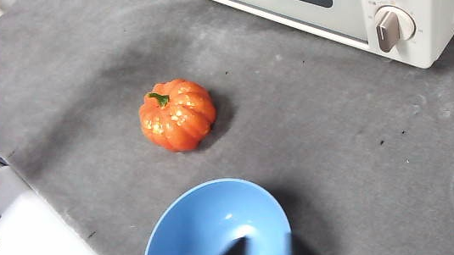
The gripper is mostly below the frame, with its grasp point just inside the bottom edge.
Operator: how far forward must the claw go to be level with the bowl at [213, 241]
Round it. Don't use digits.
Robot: Twenty-two centimetres
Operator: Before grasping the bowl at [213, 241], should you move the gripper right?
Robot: No
